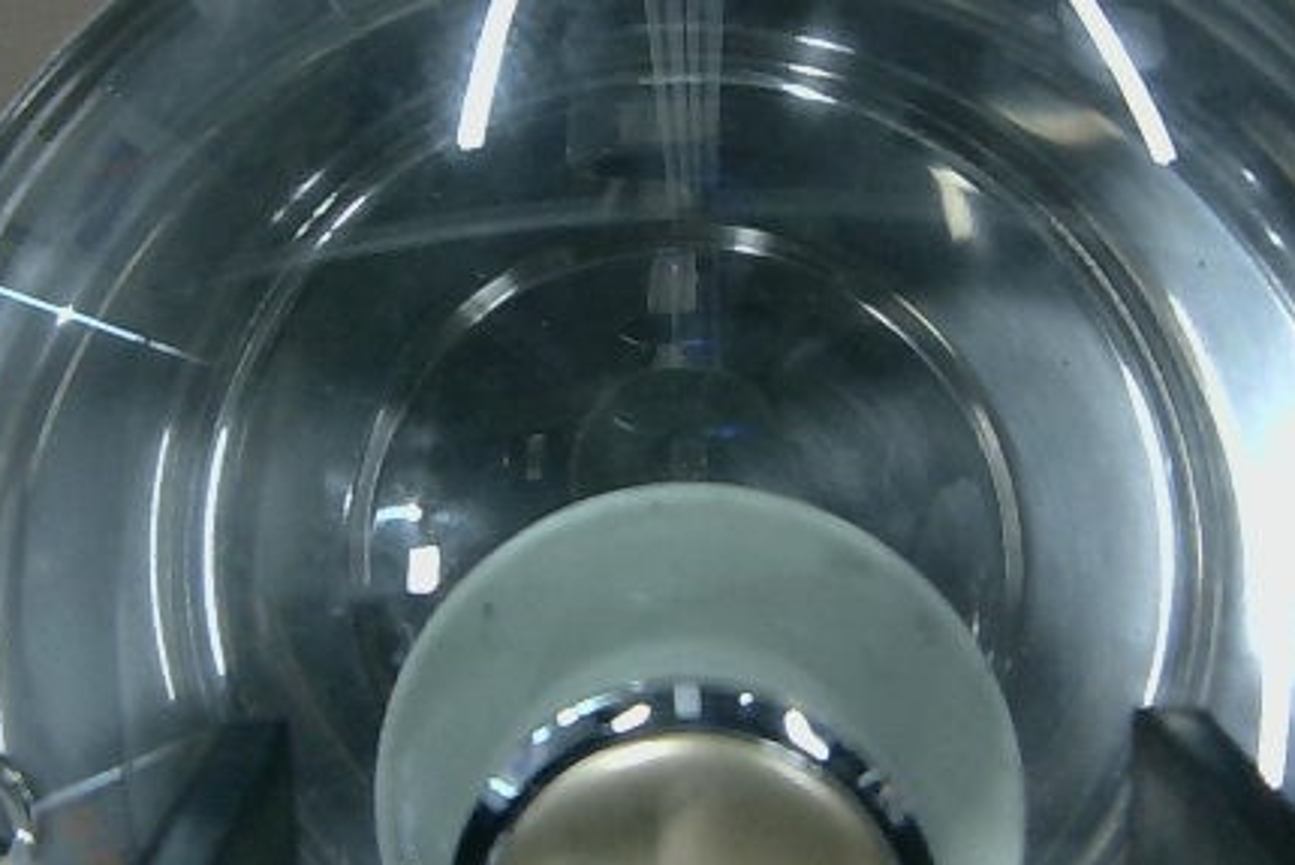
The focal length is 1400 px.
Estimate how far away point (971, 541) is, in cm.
27.5
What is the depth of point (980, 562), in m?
0.28
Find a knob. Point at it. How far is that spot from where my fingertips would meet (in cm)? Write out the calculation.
Where the fingertips would meet: pixel (699, 746), depth ≈ 16.0 cm
Knob: pixel (682, 860), depth ≈ 12.7 cm
Ahead = object depth - fingertip depth = 12.7 - 16.0 = -3.3 cm
Right of the fingertips ≈ -0.4 cm
Down from the fingertips ≈ -0.1 cm
Total distance = sqrt(ahead^2 + right^2 + down^2) = sqrt((-3.3)^2 + (-0.4)^2 + (-0.1)^2) = 3.3 cm
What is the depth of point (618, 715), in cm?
13.2
